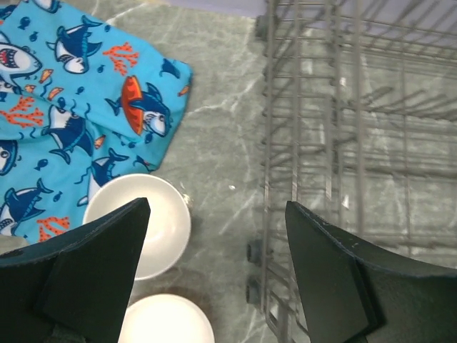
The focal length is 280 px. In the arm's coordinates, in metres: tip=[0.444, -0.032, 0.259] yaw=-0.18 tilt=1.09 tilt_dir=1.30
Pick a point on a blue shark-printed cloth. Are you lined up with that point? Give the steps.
Blue shark-printed cloth: at (93, 100)
Going straight down, the gripper lands at: (192, 220)
Error right in the image ~ -0.126 m
Error up in the image ~ 0.137 m
Image right, in the arm's axes = (cos(yaw), sin(yaw)) = (cos(-0.18), sin(-0.18)) = (0.984, -0.179)
Image up, in the arm's axes = (-sin(yaw), cos(yaw)) = (0.179, 0.984)
Move = error right * image right + error up * image up = -0.126 * (0.984, -0.179) + 0.137 * (0.179, 0.984) = (-0.099, 0.157) m
Goal = tip + move = (0.444, -0.032) + (-0.099, 0.157) = (0.345, 0.125) m
Length of the move = sqrt((-0.099)**2 + 0.157**2) = 0.186 m
Lined up (within 0.02 m)? 0.186 >= 0.02, so no
